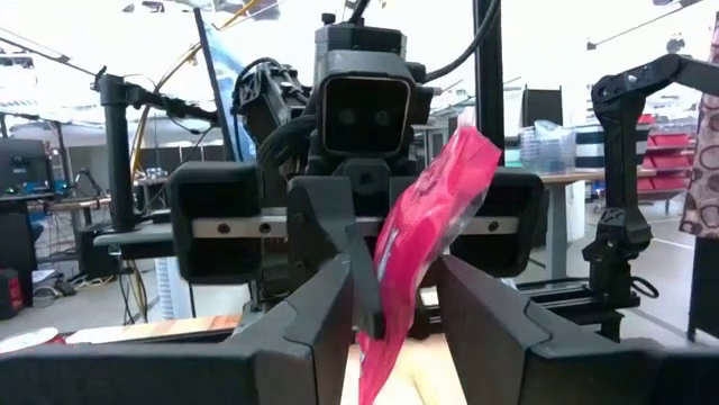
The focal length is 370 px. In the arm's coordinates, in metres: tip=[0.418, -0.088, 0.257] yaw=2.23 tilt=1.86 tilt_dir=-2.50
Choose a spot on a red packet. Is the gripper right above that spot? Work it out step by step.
Red packet: pixel (435, 207)
Going straight down, the gripper lands at: (396, 269)
Gap right in the image ≈ 0.009 m
Gap up in the image ≈ -0.012 m, ignoring height (the point only appears above the landing spot because of the viewpoint)
Image right, in the arm's axes = (cos(yaw), sin(yaw)) = (cos(2.23), sin(2.23)) = (-0.612, 0.790)
Image up, in the arm's axes = (-sin(yaw), cos(yaw)) = (-0.790, -0.612)
Move = gap right × image right + gap up × image up = 0.009 × (-0.612, 0.790) + (-0.012) × (-0.790, -0.612) = (0.004, 0.014) m
Target = tip + move = (0.418, -0.088) + (0.004, 0.014) = (0.422, -0.074) m
Distance to move = √(0.004² + 0.014²) = 0.015 m
Lined up (within 0.02 m)? 0.015 < 0.02, so yes
